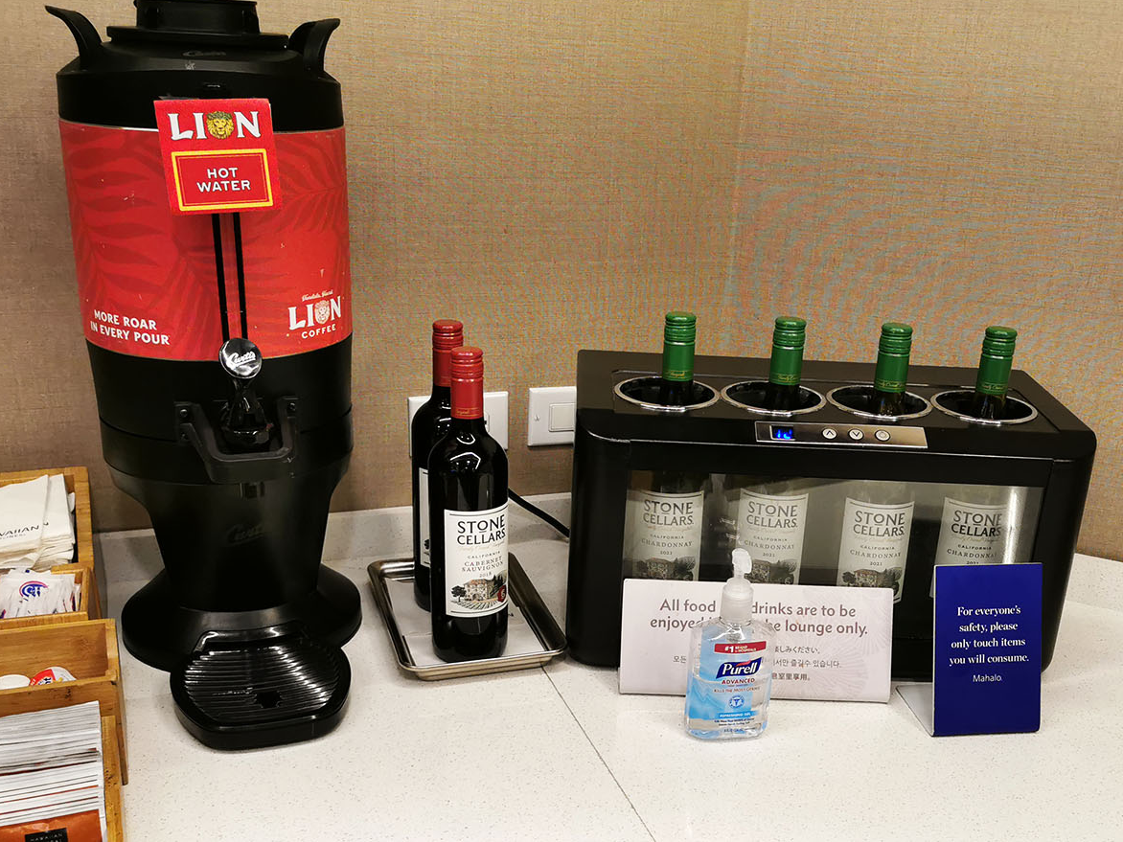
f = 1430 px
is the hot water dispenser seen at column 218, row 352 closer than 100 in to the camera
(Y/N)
Y.

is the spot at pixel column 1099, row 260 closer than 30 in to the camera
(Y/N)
N.

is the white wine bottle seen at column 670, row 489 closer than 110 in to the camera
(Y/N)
Y.

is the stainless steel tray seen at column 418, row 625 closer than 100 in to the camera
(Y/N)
Y.

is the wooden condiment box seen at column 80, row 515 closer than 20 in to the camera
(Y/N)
N.

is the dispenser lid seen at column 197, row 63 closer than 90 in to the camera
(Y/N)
Y.

